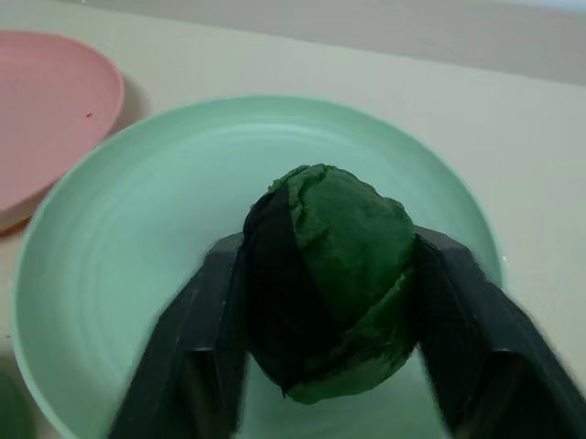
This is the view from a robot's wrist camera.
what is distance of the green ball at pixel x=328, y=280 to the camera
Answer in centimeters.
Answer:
7.2 centimeters.
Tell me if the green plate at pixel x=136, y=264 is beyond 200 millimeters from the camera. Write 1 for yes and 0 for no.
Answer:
0
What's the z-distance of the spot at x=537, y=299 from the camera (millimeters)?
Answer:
164 millimeters.
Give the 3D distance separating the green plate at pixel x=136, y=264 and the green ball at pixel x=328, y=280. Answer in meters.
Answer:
0.125 meters.
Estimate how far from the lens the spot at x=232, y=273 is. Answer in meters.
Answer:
0.071 meters.
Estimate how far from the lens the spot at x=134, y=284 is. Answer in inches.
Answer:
6.4 inches.
